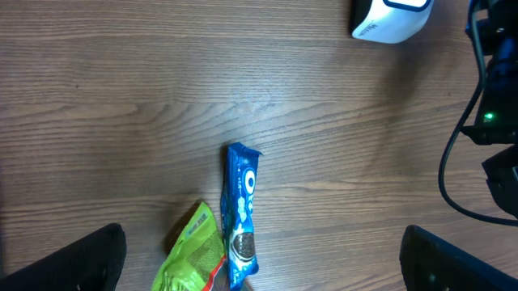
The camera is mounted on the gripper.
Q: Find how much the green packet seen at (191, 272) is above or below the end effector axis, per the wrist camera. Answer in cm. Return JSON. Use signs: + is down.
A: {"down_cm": 19.1}
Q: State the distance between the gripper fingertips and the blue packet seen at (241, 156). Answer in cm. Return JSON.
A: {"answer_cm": 23.7}
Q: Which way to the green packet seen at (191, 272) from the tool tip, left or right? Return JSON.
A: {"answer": "left"}
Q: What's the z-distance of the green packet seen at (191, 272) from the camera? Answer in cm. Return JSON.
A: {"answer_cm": 30.1}
